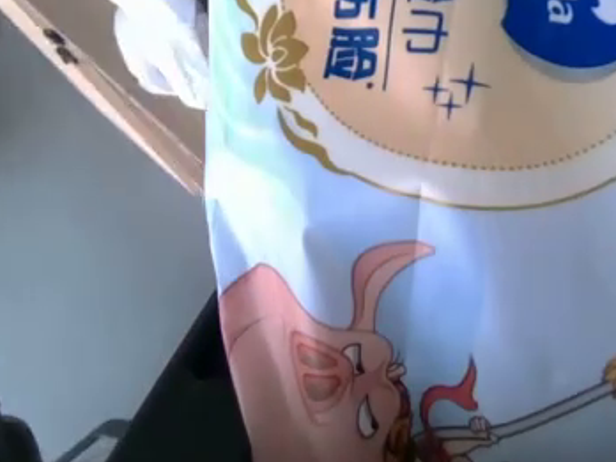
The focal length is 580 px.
[request] What's the camera depth reading for the spot at pixel (133, 379)?
A. 0.65 meters
B. 1.35 meters
[reply] B
[request] What's the camera's distance to the spot at pixel (64, 124)?
A. 1.87 meters
B. 5.90 meters
C. 3.32 meters
D. 1.05 meters
[reply] A
[request] how far is the spot at pixel (64, 124) from the spot at pixel (45, 216) in real life
A. 0.53 meters
B. 0.33 meters
C. 0.20 meters
[reply] B
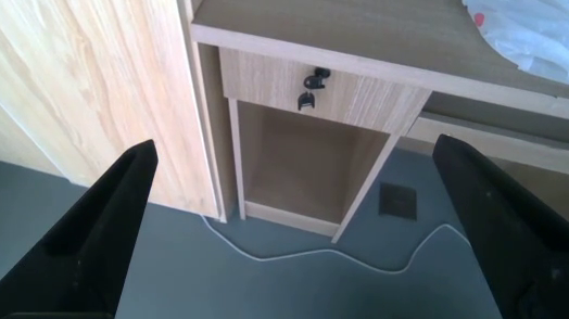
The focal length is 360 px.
[request] What's the camera depth reading for the spot at pixel (75, 46)?
A. 0.96 meters
B. 1.84 meters
C. 0.51 meters
D. 0.26 meters
[reply] C
[request] What's the camera's distance to the spot at pixel (33, 152)?
A. 0.52 meters
B. 0.87 meters
[reply] B
[request] how far is the spot at pixel (40, 228) from the spot at pixel (75, 46) in real life
A. 0.76 meters
B. 0.41 meters
[reply] A
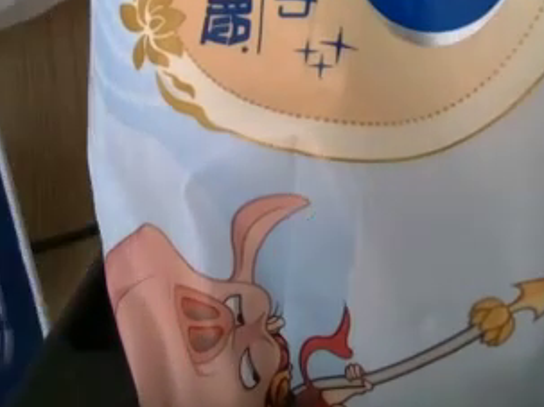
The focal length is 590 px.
[request] What's the camera depth reading for the spot at pixel (56, 142)?
A. 0.13 meters
B. 0.27 meters
[reply] B
[request] What's the camera's distance to the spot at pixel (20, 311)?
A. 0.37 meters
B. 1.47 meters
C. 0.73 meters
D. 0.18 meters
[reply] D
[request] how far is the spot at pixel (20, 311) from the spot at pixel (38, 173) in real life
A. 0.04 meters
B. 0.10 meters
C. 0.06 meters
D. 0.03 meters
[reply] B
